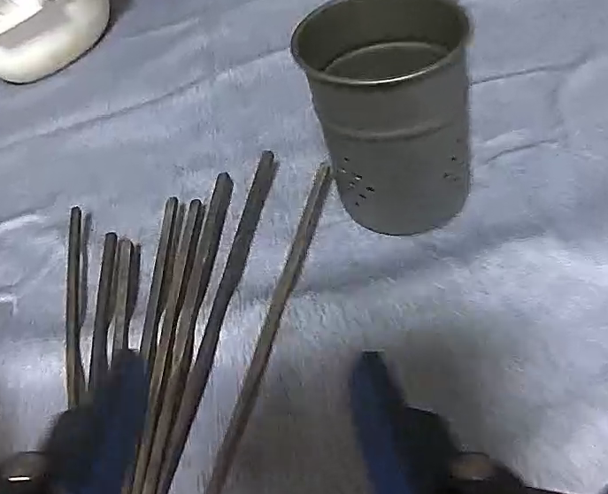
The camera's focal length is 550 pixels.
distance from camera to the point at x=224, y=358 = 0.256 meters
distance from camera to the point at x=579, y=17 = 0.352 meters
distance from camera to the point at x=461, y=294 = 0.247 meters
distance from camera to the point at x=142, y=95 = 0.418 meters
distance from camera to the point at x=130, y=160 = 0.368 meters
